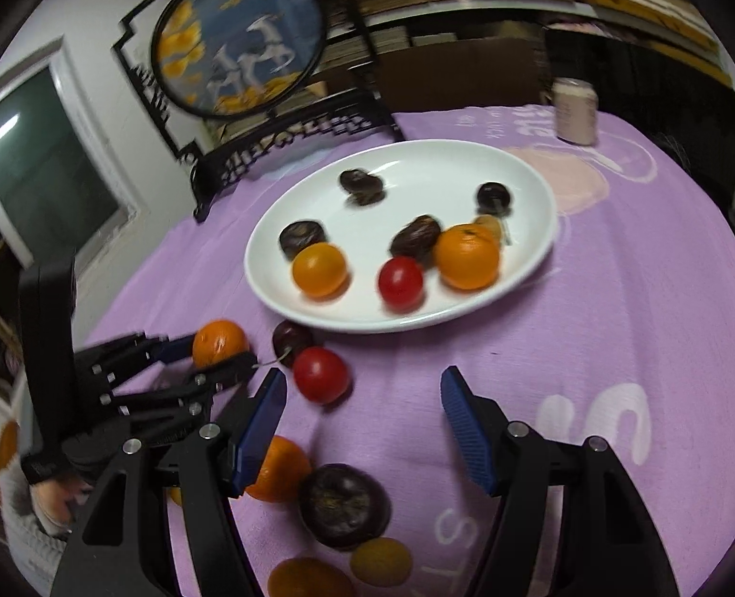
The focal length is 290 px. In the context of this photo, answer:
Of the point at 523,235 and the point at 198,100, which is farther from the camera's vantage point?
the point at 198,100

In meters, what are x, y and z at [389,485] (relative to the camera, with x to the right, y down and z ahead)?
(0.011, 0.090, 0.121)

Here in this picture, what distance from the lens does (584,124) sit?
25.3 centimetres

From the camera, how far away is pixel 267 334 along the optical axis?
212 mm

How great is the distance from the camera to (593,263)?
0.529 ft

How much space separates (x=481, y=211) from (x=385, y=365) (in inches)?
5.93

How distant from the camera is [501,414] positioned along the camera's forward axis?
3.29 inches

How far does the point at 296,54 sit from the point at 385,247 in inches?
15.18

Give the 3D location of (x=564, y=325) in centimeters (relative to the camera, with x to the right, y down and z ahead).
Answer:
(11.6, 1.6, 14.5)

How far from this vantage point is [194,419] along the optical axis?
11.1 cm

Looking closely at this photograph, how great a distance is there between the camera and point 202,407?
0.393ft

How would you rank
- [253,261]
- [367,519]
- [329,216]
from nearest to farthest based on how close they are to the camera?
[367,519] → [253,261] → [329,216]

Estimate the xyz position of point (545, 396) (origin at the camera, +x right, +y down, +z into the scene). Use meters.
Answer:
(0.091, 0.050, 0.124)

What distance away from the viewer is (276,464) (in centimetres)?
11.8

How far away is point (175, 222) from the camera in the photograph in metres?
1.15

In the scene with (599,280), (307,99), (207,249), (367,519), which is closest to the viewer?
(367,519)

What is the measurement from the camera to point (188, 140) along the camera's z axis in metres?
1.09

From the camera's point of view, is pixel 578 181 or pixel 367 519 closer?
pixel 367 519

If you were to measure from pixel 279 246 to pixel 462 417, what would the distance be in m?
0.20

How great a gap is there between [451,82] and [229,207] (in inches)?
35.82

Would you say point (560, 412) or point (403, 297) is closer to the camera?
point (560, 412)

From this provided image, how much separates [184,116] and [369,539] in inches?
63.78

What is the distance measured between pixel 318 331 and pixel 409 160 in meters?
0.22
